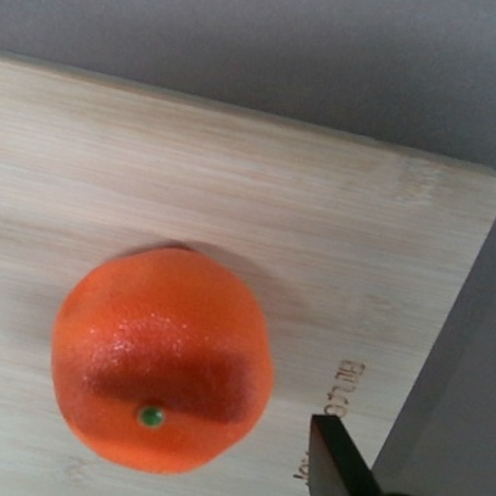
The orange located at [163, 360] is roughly 7.1 centimeters across.
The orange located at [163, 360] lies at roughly 16.3 centimeters from the camera.
